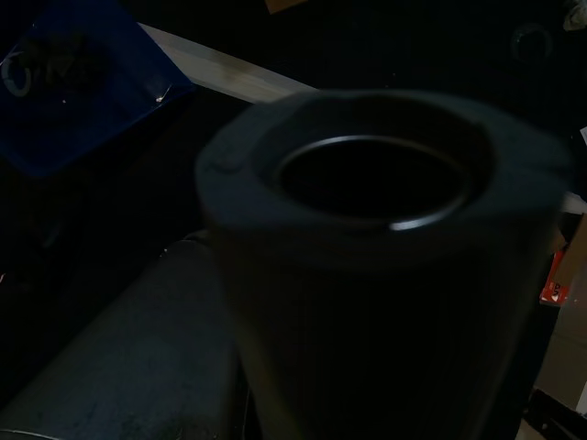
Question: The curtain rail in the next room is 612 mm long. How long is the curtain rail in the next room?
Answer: The curtain rail in the next room is 612 mm long.

Question: For this image, determine the depth of the spot at x=143, y=89. Report lengths in cm. No need to be exact.
Answer: approx. 45 centimetres

Question: Which is further off, the spot at x=157, y=383 or the dark hollow tube located at x=366, y=237?
Answer: the spot at x=157, y=383

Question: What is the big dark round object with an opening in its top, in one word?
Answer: Tube

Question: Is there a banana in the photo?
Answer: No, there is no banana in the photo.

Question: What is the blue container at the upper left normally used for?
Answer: It is normally used for holding or storing things.

